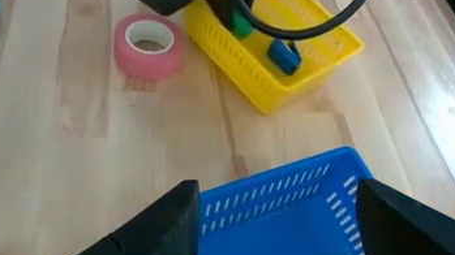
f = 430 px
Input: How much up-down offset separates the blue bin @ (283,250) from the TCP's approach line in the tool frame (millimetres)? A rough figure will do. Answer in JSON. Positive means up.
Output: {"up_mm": -139}
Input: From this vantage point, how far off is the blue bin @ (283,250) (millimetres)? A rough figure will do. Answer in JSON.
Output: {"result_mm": 315}
